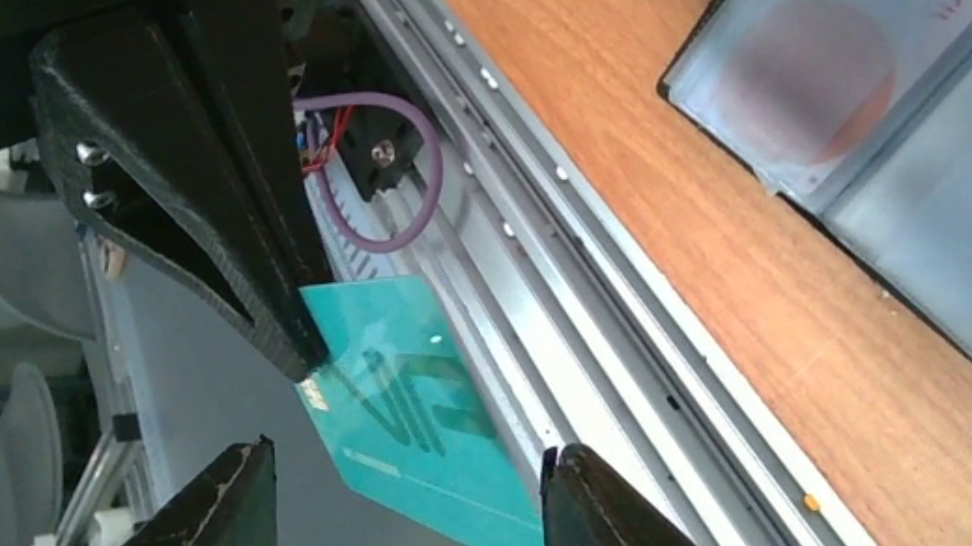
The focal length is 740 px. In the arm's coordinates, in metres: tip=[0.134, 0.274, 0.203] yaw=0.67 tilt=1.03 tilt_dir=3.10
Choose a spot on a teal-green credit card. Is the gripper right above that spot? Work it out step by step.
Teal-green credit card: at (406, 431)
Where the gripper would land: (512, 463)
Offset right in the image ≈ -0.029 m
Offset up in the image ≈ 0.002 m
Image right, in the arm's axes = (cos(yaw), sin(yaw)) = (cos(0.67), sin(0.67)) = (0.784, 0.621)
Image up, in the arm's axes = (-sin(yaw), cos(yaw)) = (-0.621, 0.784)
Move = offset right × image right + offset up × image up = -0.029 × (0.784, 0.621) + 0.002 × (-0.621, 0.784) = (-0.024, -0.016) m
New position = tip + move = (0.134, 0.274) + (-0.024, -0.016) = (0.110, 0.258) m
Length of the move = √((-0.024)² + (-0.016)²) = 0.029 m
Lined up (within 0.02 m)? 0.029 ≥ 0.02, so no
